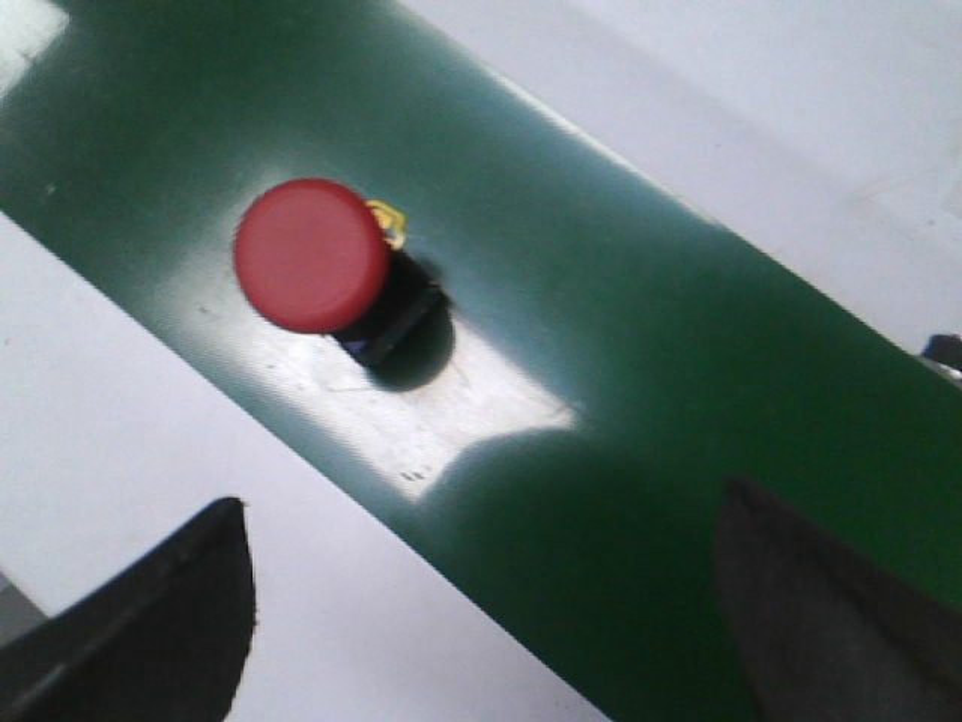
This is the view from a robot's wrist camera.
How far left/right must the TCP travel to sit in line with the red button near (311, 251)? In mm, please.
40 left
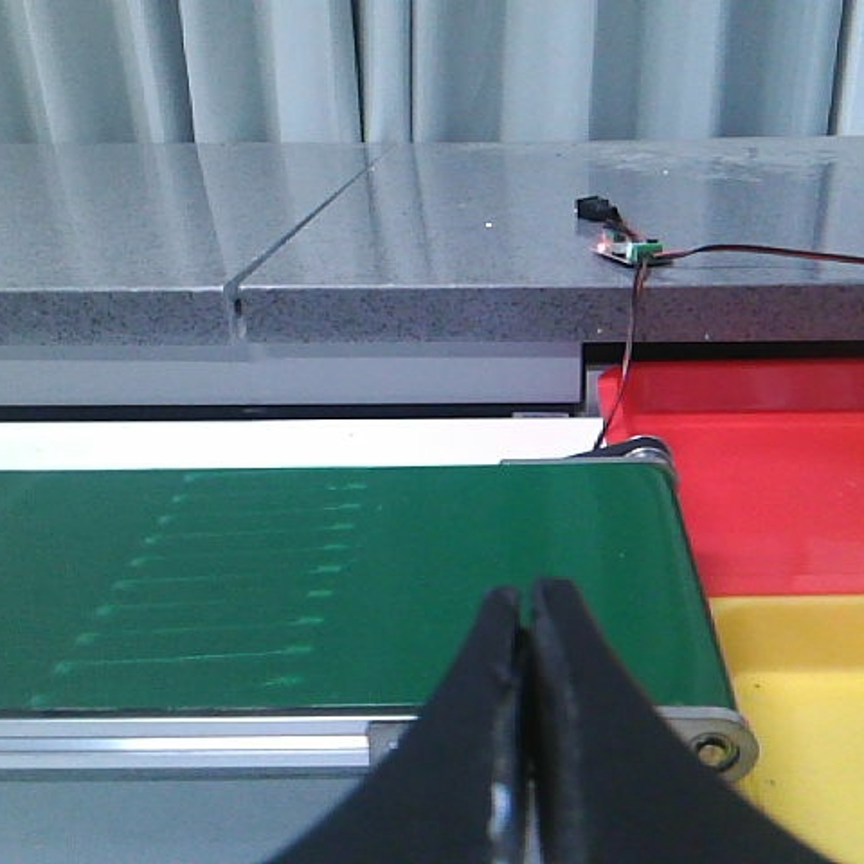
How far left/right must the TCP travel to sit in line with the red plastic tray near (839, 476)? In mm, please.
182 right
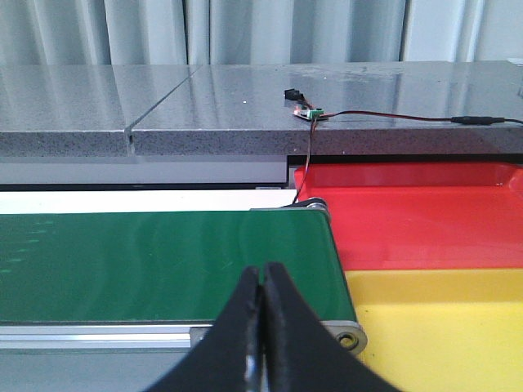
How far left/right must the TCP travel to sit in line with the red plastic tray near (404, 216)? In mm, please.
182 right
